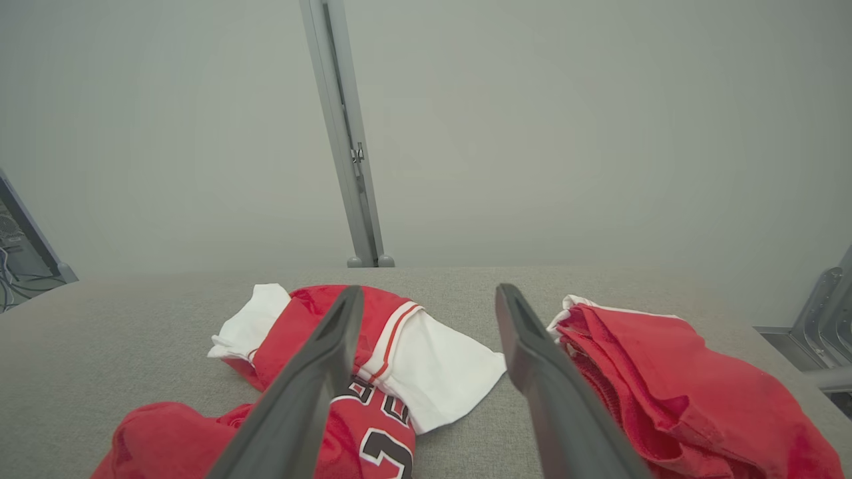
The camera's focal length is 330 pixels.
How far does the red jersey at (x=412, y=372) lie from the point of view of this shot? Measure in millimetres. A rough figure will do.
The red jersey at (x=412, y=372) sits about 269 mm away.
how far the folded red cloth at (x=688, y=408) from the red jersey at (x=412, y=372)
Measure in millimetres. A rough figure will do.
180 mm or so.
